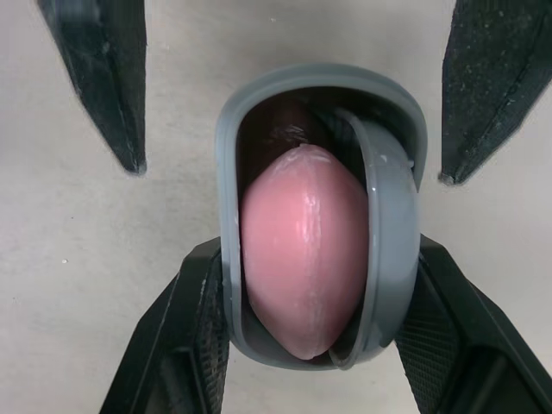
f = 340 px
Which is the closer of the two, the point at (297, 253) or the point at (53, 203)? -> point at (297, 253)
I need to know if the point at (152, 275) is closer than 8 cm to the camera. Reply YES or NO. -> NO
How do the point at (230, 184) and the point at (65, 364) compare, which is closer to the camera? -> point at (230, 184)
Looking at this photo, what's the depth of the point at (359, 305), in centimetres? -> 6.9
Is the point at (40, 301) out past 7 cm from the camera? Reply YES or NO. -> YES
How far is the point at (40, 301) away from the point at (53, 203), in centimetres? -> 3.9
